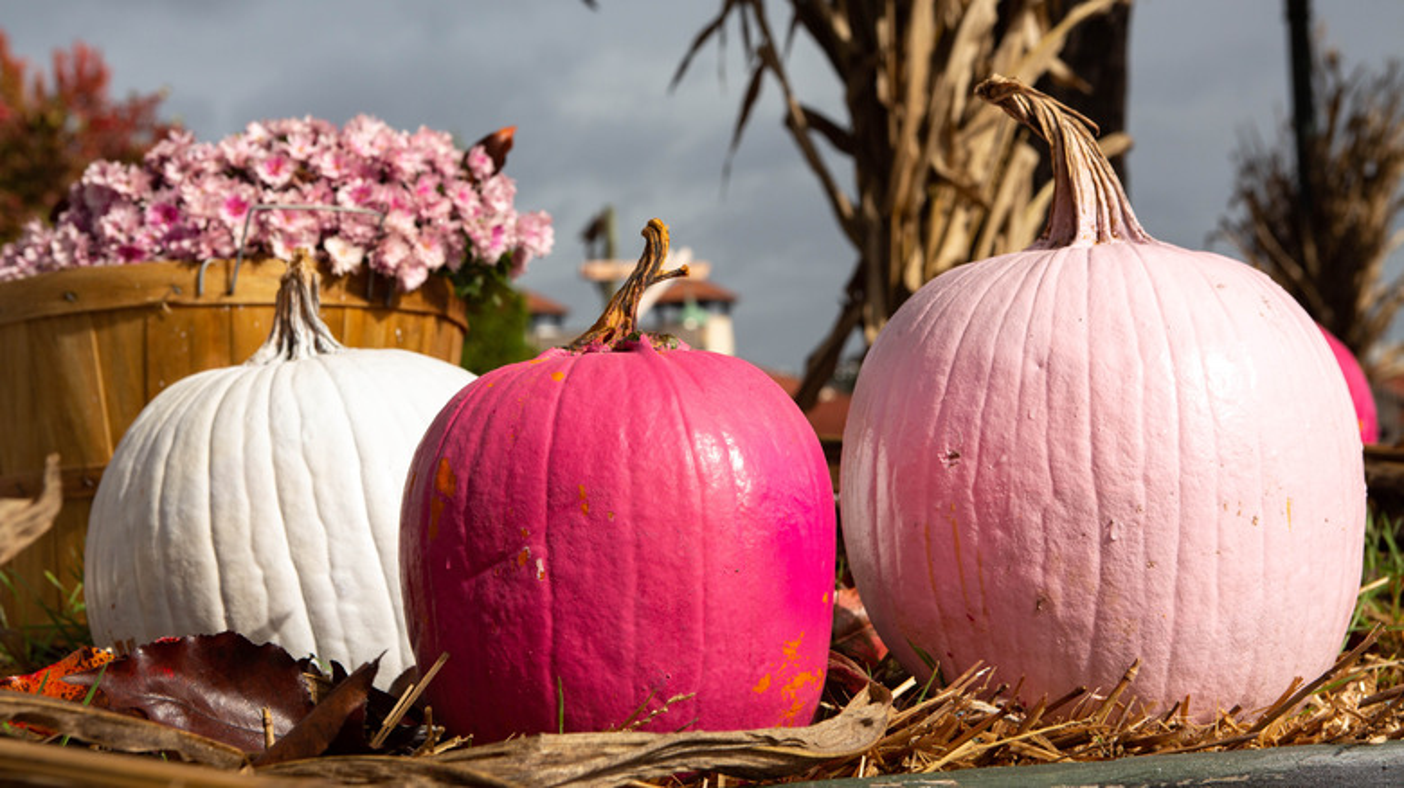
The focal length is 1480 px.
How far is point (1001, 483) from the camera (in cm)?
75.3
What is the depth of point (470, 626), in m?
0.700
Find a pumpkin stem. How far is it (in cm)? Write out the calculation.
Position in the image: (1071, 170)
Edges: (998, 74), (1113, 240)
Size in the image = √((1113 - 998)² + (240 - 74)²) = 202 px
Real size ≈ 11.3 cm
Distance from the camera = focal length · real size / size in the image = 1480 · 11.3 / 202 = 82.8 cm
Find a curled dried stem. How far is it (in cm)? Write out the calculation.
Position in the image: (632, 292)
Edges: (580, 349), (666, 225)
Size in the image = √((666 - 580)² + (349 - 225)²) = 151 px
Real size ≈ 7.8 cm
Distance from the camera = focal length · real size / size in the image = 1480 · 7.8 / 151 = 76.5 cm
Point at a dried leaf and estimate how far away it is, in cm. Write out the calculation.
Position in the image: (207, 688)
Edges: (65, 679), (310, 697)
Size in the image = √((310 - 65)² + (697 - 679)²) = 246 px
Real size ≈ 11.9 cm
Distance from the camera = focal length · real size / size in the image = 1480 · 11.9 / 246 = 71.6 cm
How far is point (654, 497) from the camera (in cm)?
68.6
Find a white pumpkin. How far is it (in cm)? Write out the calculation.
Position in the image: (269, 497)
Edges: (117, 641), (409, 353)
Size in the image = √((409 - 117)² + (641 - 353)²) = 410 px
Real size ≈ 24.5 cm
Distance from the camera = focal length · real size / size in the image = 1480 · 24.5 / 410 = 88.4 cm
